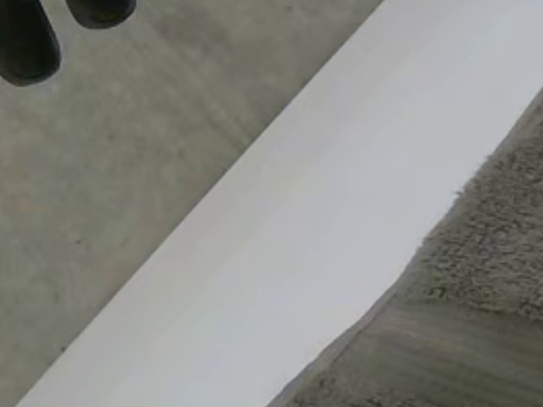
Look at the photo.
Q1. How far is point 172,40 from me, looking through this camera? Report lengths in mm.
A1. ~681 mm

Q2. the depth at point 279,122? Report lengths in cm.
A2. ~69.0 cm

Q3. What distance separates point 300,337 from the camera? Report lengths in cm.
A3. ~38.5 cm

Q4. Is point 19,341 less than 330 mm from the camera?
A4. No

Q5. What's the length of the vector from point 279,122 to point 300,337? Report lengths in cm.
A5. ~33.2 cm

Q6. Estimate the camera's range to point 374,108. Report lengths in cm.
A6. ~53.9 cm

